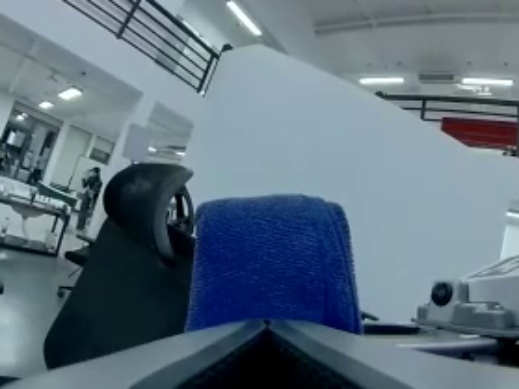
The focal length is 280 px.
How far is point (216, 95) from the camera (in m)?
4.184
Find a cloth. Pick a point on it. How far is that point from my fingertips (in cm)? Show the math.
Where the fingertips would meet: at (283, 315), depth: about 11.0 cm
Cloth: at (274, 263), depth: about 13.2 cm
Forward = object depth - fingertip depth = 13.2 - 11.0 = 2.2 cm
Right of the fingertips: about -0.3 cm
Down from the fingertips: about -1.7 cm
Total distance = sqrt(forward^2 + right^2 + down^2) = sqrt(2.2^2 + (-0.3)^2 + (-1.7)^2) = 2.8 cm
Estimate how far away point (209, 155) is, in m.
3.874
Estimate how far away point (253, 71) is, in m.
3.837
